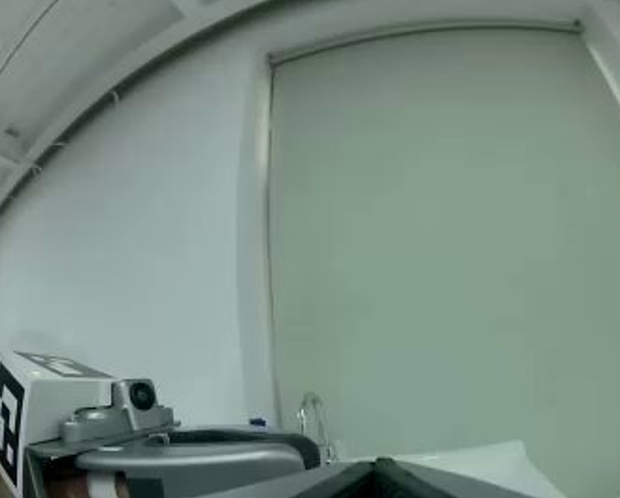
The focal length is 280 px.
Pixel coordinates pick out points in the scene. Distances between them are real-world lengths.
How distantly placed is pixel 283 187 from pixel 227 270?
394mm

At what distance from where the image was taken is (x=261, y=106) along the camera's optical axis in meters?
1.230

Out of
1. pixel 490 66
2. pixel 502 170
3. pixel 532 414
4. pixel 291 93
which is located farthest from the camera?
pixel 291 93

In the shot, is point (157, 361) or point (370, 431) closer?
point (370, 431)

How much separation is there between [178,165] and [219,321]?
2.202 ft

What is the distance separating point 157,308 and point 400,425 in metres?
0.909

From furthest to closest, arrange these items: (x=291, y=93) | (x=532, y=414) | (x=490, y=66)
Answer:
(x=291, y=93), (x=490, y=66), (x=532, y=414)

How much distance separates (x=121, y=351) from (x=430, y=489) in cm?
126.4

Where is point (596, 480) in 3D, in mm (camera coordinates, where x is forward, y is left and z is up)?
(396, -861, -674)

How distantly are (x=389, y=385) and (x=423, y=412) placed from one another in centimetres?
13.2

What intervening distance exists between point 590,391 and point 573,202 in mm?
620

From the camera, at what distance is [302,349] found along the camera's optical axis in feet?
2.934

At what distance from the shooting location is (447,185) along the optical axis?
0.878m

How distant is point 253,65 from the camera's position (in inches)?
48.29

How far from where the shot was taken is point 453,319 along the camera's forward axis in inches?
29.31

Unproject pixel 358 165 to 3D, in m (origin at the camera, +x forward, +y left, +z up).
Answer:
(1.021, -0.166, 0.303)

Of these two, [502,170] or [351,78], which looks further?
[351,78]

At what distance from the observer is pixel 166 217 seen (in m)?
1.081

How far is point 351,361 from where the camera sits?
2.701ft

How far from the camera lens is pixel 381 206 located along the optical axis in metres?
0.940

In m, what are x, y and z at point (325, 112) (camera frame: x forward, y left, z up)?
(1.159, -0.045, 0.556)

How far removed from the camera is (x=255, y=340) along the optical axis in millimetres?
877

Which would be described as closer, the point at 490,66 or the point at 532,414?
the point at 532,414
